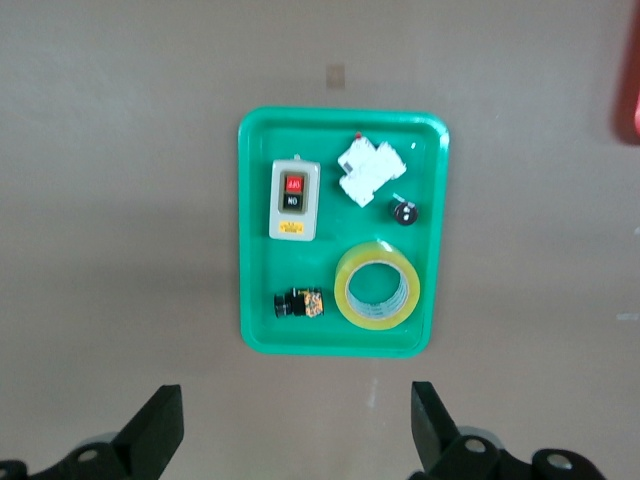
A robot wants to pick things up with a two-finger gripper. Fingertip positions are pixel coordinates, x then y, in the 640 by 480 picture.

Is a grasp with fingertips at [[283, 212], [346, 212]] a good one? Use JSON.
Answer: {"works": false, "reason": "finger_hits_object"}

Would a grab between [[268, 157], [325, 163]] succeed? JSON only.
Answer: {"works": false, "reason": "off_balance"}

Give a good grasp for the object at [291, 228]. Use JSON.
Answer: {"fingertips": [[265, 196], [326, 200]]}

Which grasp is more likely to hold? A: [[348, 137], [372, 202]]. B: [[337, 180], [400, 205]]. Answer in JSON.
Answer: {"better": "A", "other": "blocked"}

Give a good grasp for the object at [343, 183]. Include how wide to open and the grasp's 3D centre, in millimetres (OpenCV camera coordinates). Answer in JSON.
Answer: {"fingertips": [[351, 203], [375, 137]], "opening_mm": 90, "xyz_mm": [52, -95, 507]}

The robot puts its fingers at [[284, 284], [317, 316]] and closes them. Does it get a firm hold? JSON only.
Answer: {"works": true}

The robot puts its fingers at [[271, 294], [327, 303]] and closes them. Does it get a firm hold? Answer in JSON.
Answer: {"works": true}

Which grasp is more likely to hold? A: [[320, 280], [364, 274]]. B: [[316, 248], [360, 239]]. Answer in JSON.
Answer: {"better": "A", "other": "slips"}

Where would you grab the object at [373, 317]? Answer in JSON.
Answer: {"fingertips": [[329, 299], [358, 289]]}

